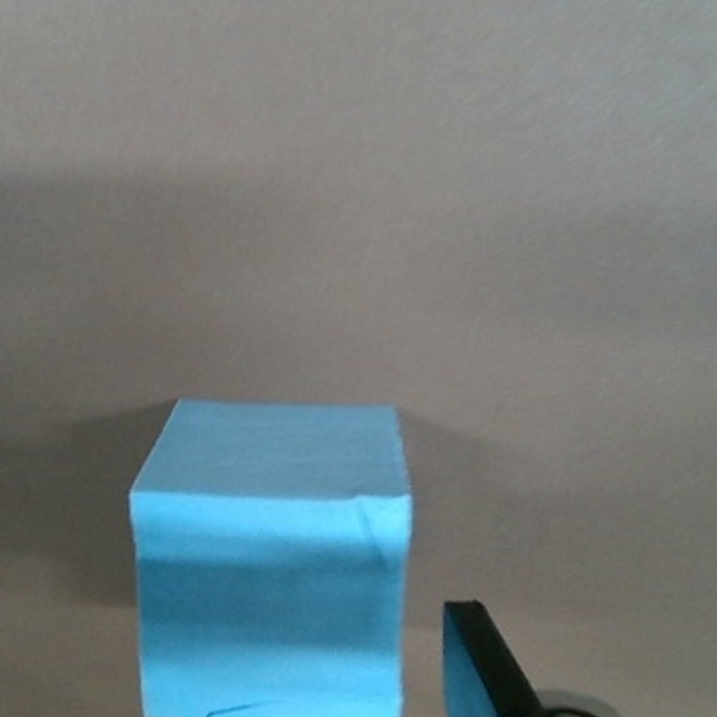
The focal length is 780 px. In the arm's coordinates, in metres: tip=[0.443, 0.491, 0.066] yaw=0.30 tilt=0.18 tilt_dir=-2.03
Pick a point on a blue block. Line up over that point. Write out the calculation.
Blue block: at (268, 506)
Spot straight below the gripper: (215, 621)
Gap right in the image: about 0.011 m
Gap up in the image: about 0.027 m
Image right, in the arm's axes = (cos(yaw), sin(yaw)) = (cos(0.30), sin(0.30)) = (0.955, 0.296)
Image up, in the arm's axes = (-sin(yaw), cos(yaw)) = (-0.296, 0.955)
Move = gap right * image right + gap up * image up = 0.011 * (0.955, 0.296) + 0.027 * (-0.296, 0.955) = (0.003, 0.029) m
New position = tip + move = (0.443, 0.491) + (0.003, 0.029) = (0.446, 0.520) m
Length of the move = sqrt(0.003^2 + 0.029^2) = 0.029 m
Already lined up (within 0.02 m)? 0.029 >= 0.02, so no
